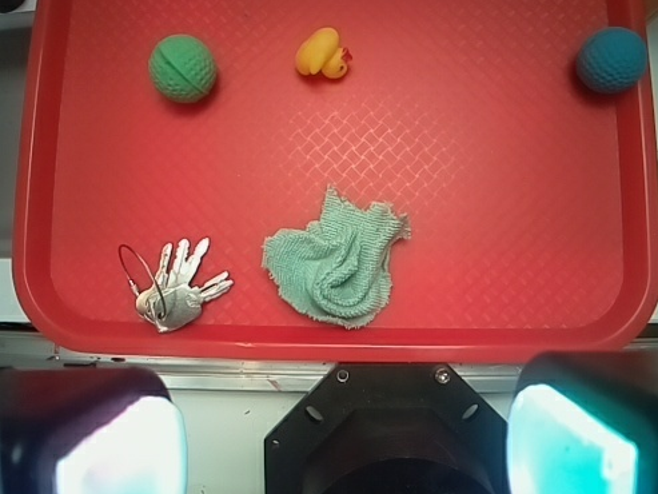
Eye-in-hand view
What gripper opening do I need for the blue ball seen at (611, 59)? Around 0.042 m, I'd say.
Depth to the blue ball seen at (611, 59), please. 0.256 m or so.
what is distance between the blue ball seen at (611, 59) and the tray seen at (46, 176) That's roughly 0.365 m.
